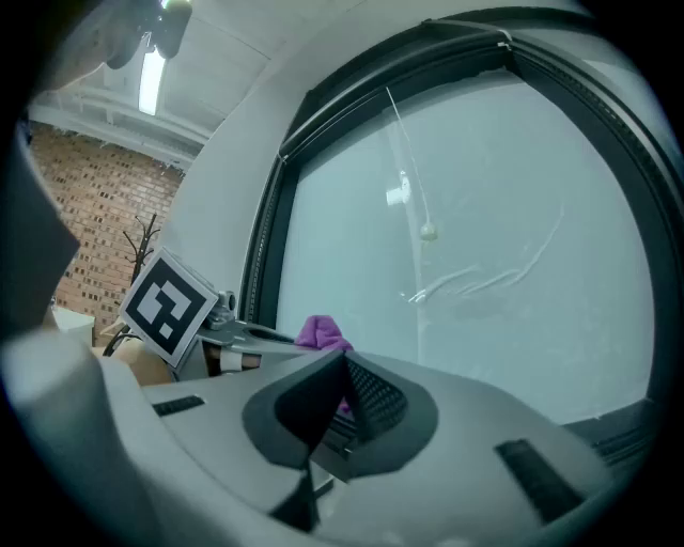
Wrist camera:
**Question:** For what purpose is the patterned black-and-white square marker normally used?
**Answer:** Visual tracking and position estimation

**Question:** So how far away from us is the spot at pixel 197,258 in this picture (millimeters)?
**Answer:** 375

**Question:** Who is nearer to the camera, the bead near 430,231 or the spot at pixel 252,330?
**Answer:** spot at pixel 252,330

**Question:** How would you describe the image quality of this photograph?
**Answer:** The image has strong fisheye distortion, dark corners and a cool, slightly hazy tint.

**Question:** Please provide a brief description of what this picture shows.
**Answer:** A fisheye view shows a grey and black gripper near a purple item in front of a large dark-framed window, with a brick wall and a square black-and-white marker to the left.

